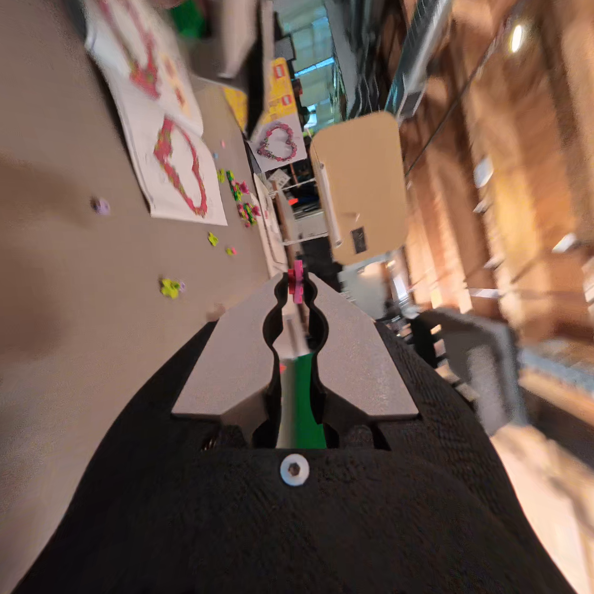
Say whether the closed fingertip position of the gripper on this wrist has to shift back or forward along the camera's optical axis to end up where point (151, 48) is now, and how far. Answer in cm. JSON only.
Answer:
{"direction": "forward", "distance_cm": 11.3}

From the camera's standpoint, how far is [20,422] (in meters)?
0.098

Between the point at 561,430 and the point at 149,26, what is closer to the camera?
the point at 149,26

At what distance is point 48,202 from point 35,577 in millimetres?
154

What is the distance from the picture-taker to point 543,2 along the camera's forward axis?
2.351 metres

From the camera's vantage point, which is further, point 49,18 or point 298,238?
point 298,238

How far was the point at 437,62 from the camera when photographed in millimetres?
4169

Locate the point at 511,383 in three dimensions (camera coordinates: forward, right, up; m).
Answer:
(0.465, 0.401, -0.161)

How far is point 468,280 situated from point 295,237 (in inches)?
142.99

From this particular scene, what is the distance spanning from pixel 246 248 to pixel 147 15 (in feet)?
0.939

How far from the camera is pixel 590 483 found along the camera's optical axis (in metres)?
3.060

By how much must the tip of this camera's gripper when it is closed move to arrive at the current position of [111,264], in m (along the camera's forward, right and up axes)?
(0.003, -0.116, 0.007)

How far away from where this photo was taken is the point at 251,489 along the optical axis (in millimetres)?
47

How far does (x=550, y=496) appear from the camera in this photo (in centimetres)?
359.1

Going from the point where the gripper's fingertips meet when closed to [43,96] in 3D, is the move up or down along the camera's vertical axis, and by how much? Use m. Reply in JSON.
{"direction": "up", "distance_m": 0.099}

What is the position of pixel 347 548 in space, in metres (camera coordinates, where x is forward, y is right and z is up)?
(0.041, 0.008, -0.041)

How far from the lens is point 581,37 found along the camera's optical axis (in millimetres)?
1816

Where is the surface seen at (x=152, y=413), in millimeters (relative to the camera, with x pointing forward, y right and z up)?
(65, -38, -30)

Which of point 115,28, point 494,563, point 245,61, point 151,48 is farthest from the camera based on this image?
point 151,48

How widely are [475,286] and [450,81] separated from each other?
3339mm

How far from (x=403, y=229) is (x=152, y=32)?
2.120 feet

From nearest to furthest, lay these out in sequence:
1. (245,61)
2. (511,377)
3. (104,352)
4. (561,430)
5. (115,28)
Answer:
(104,352)
(245,61)
(115,28)
(511,377)
(561,430)

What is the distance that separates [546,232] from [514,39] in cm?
202.1

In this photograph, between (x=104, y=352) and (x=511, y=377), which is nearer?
(x=104, y=352)

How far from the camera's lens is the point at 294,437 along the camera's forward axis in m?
0.454

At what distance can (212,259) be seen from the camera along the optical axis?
29.1cm

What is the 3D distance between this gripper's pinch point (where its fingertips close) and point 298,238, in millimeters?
2423
